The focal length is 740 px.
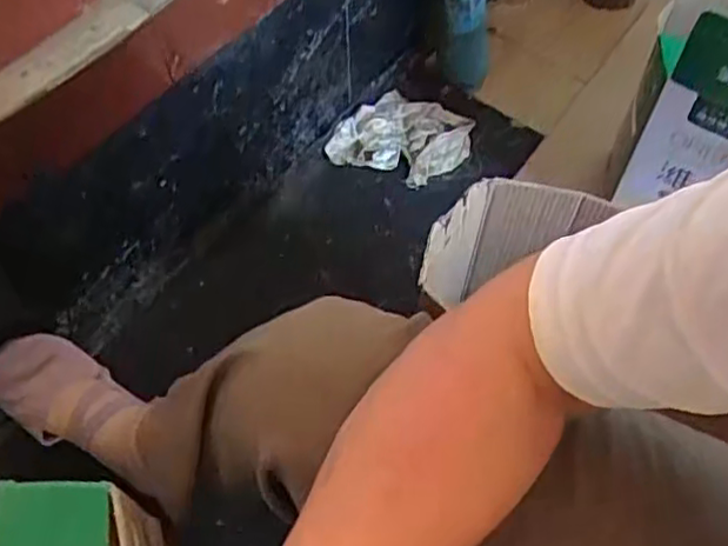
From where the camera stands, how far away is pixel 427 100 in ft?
3.40

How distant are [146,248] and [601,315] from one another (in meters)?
0.61

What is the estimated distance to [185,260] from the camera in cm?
86.2

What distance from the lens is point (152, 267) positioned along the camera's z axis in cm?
83.8

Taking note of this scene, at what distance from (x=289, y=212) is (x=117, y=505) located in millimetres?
546

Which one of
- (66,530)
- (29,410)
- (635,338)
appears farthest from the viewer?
(29,410)

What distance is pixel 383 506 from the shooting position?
1.083 ft

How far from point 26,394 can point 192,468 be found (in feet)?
0.95

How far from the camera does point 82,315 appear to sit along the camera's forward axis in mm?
800

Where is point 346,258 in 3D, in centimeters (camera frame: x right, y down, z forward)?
(-2.3, -1.9, 96.5)

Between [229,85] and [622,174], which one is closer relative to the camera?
[229,85]

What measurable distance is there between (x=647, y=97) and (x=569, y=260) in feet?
1.82

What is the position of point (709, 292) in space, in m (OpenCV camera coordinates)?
(0.129, 0.007, 0.272)

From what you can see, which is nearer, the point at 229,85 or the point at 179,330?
the point at 229,85

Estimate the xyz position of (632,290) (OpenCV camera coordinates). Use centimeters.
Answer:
(10.8, 0.7, 29.5)

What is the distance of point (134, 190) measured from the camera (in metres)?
0.76

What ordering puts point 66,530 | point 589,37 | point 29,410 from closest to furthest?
point 66,530 < point 29,410 < point 589,37

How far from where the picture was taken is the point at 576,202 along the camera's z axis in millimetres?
661

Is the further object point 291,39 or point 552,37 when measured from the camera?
point 552,37

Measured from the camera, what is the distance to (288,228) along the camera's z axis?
0.94 meters

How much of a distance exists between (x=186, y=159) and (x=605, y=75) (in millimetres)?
609

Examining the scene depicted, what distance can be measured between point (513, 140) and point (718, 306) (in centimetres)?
78.2

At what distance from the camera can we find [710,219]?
273 millimetres
